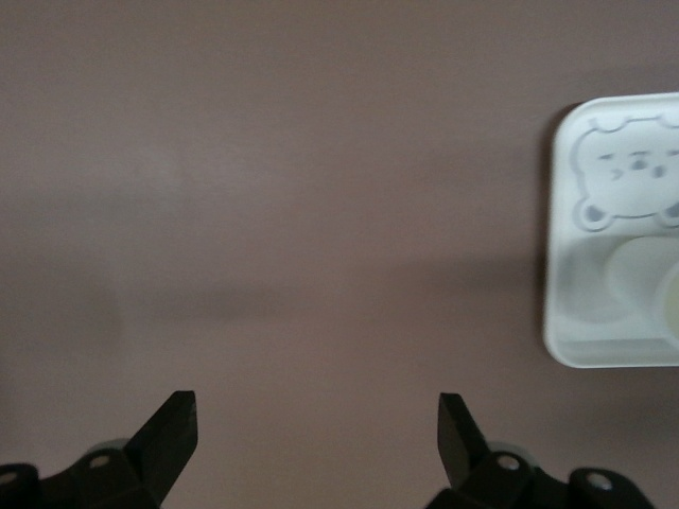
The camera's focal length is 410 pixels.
Prompt: Which ways, and how much each, should the gripper shift so its fingertips land on the cup? [inches]
Response: 9.2 to the right / 1.6 up / 5.7 forward

